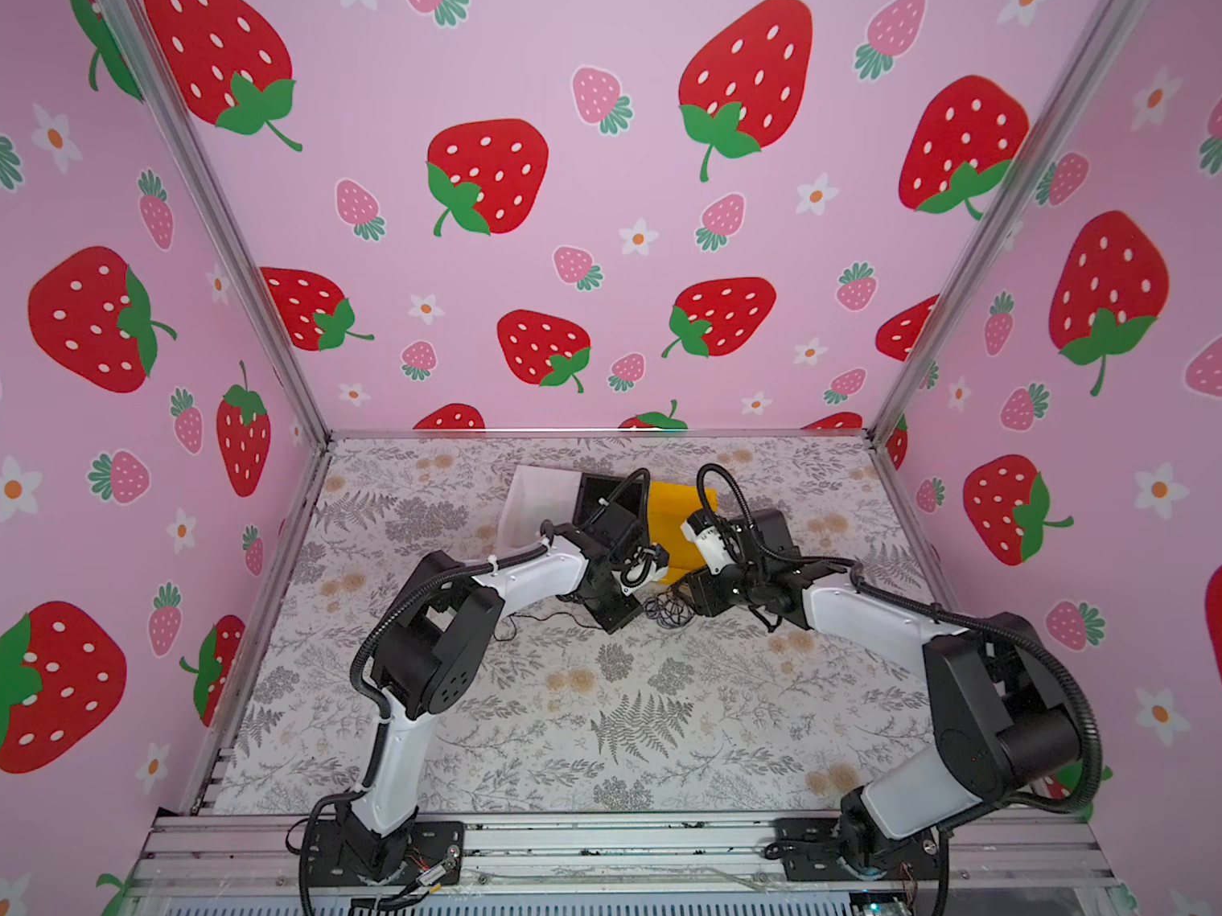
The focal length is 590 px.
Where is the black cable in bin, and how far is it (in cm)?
(603, 527), 80.2 cm
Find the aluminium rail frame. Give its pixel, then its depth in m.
(187, 873), 0.739 m
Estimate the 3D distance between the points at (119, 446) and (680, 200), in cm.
84.8
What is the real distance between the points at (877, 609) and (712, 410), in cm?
71.6
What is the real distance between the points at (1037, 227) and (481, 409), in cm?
97.7
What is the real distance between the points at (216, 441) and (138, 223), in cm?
31.1
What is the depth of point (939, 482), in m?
1.084
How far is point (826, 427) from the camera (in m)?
1.272
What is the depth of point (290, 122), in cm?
82.2
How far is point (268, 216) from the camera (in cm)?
92.9
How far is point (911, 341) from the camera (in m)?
1.108
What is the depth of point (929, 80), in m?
0.789
